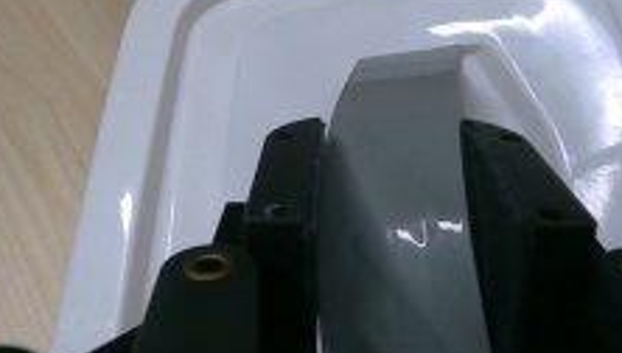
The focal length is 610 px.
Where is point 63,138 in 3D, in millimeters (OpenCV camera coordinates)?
(-93, -14, 230)

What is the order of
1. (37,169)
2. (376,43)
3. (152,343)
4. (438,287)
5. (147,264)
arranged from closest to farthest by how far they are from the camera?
(152,343), (438,287), (147,264), (376,43), (37,169)

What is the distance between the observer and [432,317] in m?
0.080

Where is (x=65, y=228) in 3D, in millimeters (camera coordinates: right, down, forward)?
(-83, 17, 211)

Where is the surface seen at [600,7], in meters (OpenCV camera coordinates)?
(0.076, -0.044, 0.153)

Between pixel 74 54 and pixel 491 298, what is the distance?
0.219 metres

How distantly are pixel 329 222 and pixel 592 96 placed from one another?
0.076 metres

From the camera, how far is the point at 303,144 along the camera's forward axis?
3.62 inches

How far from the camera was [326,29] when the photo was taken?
16.5 cm

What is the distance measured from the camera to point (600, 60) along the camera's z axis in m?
0.136

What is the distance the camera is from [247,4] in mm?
178

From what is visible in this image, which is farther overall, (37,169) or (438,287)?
(37,169)

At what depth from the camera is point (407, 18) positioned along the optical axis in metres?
0.162

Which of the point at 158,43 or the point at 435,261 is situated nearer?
the point at 435,261

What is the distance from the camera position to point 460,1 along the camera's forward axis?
0.162 metres

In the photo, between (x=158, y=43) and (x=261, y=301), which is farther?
(x=158, y=43)

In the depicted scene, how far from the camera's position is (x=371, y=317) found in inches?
3.20

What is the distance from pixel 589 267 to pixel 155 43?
5.32 inches

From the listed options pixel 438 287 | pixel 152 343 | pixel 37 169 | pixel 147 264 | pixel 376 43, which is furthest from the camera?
pixel 37 169

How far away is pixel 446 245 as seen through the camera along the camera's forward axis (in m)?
0.083

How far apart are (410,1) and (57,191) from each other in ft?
0.458

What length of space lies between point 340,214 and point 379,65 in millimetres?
57
